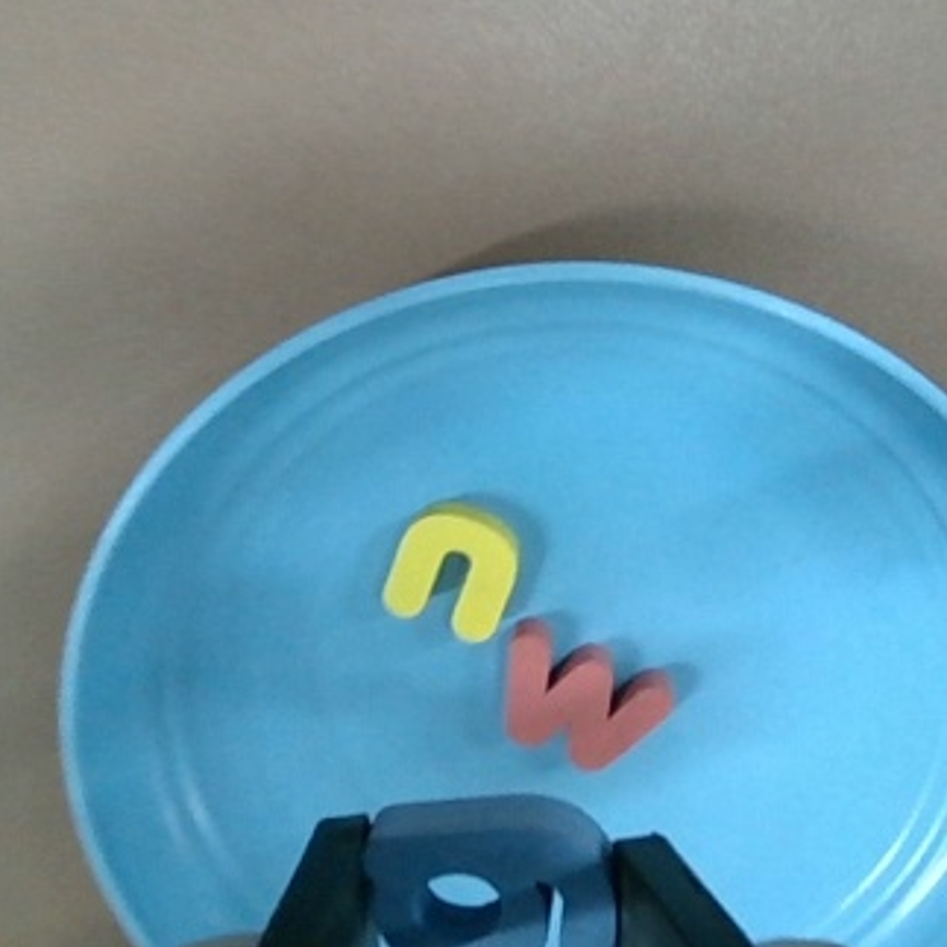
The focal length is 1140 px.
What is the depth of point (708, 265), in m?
0.215
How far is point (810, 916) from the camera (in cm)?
25.3
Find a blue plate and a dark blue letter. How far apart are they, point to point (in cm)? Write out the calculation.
Blue plate: at (807, 543), depth ≈ 22.8 cm
Dark blue letter: at (488, 878), depth ≈ 14.3 cm
Gap in the image plane ≈ 6.8 cm
Depth gap = 22.8 - 14.3 = 8.5 cm
Total distance = sqrt(gap in the image plane^2 + depth gap^2) = sqrt(6.8^2 + 8.5^2) = 10.9 cm
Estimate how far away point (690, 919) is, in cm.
12.8
